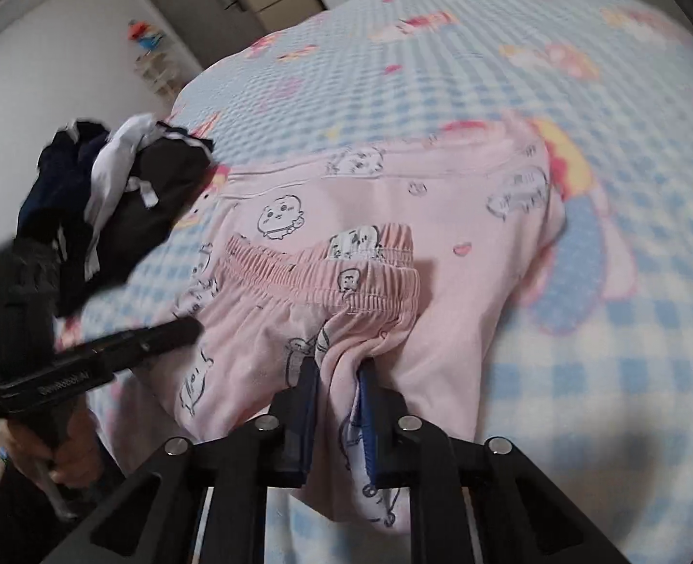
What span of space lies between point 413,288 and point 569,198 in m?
0.111

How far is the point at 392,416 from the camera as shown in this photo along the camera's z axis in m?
0.081

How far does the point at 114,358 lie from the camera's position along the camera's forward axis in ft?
0.371

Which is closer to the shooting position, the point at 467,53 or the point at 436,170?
the point at 436,170

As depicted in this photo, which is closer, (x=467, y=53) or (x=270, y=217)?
(x=270, y=217)

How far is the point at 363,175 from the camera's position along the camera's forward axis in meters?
0.200

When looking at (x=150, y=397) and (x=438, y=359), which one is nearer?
(x=438, y=359)

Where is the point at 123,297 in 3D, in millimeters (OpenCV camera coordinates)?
(-264, 16, 281)

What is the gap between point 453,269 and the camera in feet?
0.430

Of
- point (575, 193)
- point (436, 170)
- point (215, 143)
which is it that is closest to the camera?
point (575, 193)

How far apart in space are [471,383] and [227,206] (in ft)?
0.850

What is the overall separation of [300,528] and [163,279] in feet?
0.853

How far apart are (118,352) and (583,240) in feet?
0.797

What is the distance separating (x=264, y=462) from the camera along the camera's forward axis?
64 mm

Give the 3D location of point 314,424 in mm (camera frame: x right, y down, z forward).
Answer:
(-10, 45, 87)

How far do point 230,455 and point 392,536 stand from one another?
0.083 meters

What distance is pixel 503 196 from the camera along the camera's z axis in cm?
14.0

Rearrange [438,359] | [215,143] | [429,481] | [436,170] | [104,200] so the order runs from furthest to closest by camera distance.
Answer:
[215,143], [104,200], [436,170], [438,359], [429,481]

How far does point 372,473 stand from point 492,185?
155 mm

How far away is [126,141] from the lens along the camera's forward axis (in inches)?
11.89

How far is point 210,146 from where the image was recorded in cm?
44.2

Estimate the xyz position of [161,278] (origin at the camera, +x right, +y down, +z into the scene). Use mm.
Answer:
(-191, -5, 266)

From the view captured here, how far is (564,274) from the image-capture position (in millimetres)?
113
